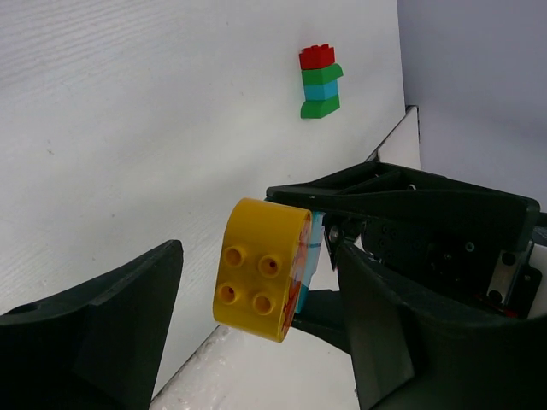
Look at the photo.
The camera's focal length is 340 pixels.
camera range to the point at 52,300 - 0.082m
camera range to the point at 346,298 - 0.130m
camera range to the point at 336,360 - 0.671m
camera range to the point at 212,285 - 0.382m
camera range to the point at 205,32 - 0.312m
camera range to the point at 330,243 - 0.550m
